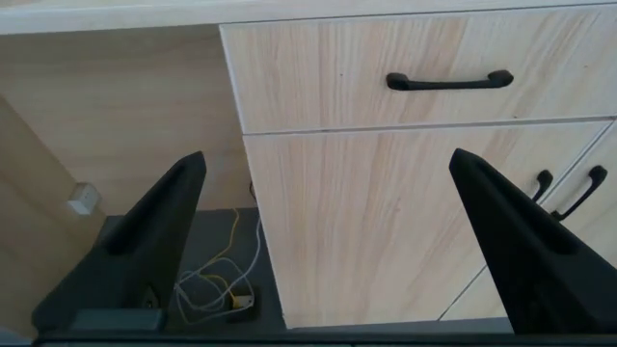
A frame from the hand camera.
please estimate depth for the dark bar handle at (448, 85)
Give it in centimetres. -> 32
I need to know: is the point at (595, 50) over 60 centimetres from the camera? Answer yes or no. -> No.
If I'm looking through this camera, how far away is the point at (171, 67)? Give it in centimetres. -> 83
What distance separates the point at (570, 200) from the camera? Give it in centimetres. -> 56
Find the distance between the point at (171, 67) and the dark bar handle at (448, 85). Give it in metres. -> 0.74
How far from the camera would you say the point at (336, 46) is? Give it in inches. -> 12
